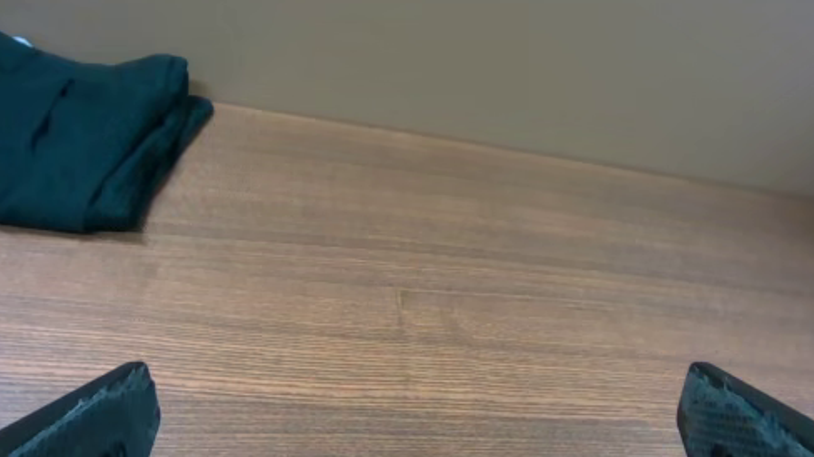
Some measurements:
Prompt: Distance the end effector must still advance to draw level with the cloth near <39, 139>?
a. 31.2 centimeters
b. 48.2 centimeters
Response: a

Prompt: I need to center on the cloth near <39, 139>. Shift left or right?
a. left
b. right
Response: a

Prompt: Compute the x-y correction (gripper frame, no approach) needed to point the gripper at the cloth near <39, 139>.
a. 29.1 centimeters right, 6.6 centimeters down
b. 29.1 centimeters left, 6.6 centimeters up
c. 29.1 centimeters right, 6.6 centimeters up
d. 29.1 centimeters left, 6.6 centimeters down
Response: d

